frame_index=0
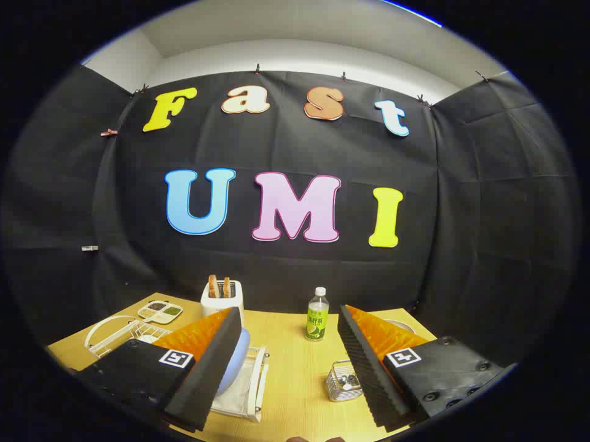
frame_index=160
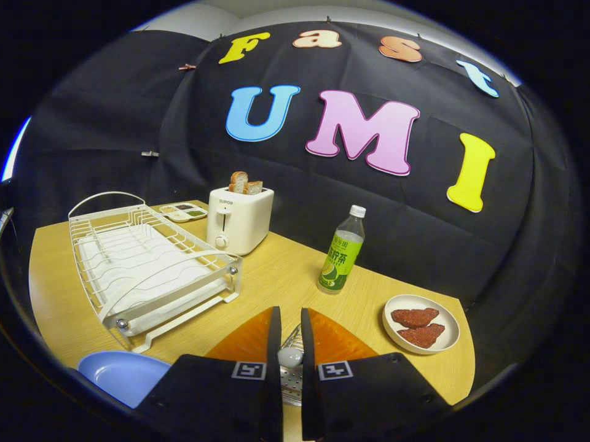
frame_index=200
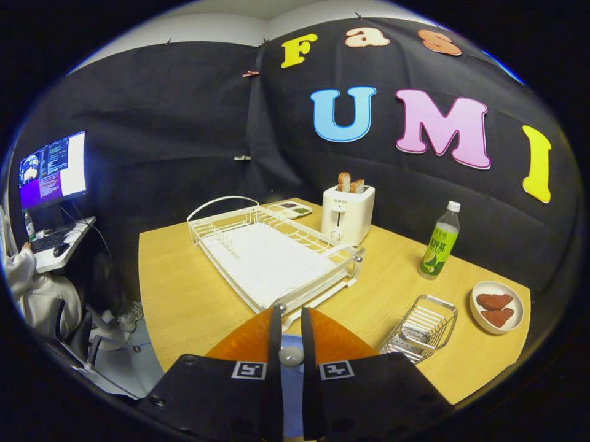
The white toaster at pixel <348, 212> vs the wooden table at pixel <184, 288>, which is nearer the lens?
the wooden table

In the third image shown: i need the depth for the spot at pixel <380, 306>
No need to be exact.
about 320 millimeters

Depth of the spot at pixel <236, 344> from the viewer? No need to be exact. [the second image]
about 83 millimeters

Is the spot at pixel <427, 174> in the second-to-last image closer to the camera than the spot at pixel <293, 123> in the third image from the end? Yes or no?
yes

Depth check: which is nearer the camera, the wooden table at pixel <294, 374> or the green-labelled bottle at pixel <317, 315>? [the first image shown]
the wooden table

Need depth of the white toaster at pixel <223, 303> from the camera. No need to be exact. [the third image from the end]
about 453 millimeters

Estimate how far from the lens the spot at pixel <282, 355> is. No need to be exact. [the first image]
about 433 millimeters

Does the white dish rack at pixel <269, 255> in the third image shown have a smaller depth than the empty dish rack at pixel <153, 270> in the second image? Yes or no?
no

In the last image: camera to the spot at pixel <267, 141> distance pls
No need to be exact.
about 979 millimeters

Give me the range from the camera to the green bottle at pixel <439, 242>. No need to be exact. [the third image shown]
about 356 millimeters

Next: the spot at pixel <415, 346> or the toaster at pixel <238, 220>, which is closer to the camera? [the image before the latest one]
the spot at pixel <415, 346>

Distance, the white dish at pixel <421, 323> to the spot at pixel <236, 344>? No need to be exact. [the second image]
about 384 millimeters

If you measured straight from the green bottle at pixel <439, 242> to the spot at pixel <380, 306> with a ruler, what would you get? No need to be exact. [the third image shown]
about 208 millimeters

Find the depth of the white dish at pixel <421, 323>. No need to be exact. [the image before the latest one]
about 290 millimeters

